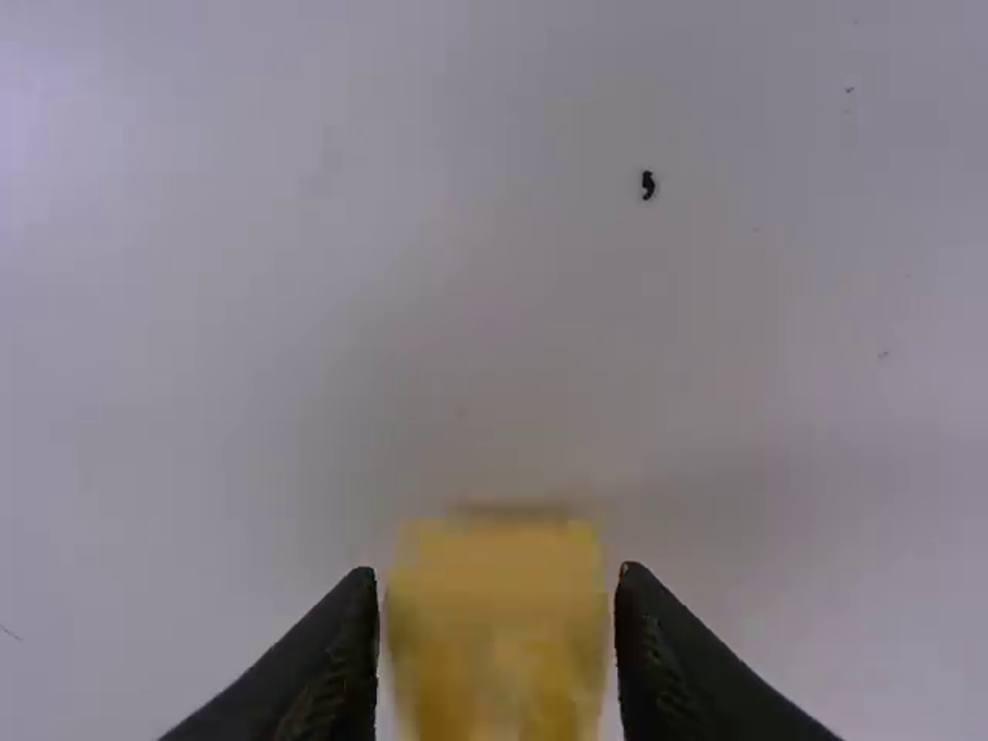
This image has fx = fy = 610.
Estimate the distance from the fingertips to the blurred yellow block seen at x=497, y=632. Answer in metres. Leave out the unit.
Answer:
0.015
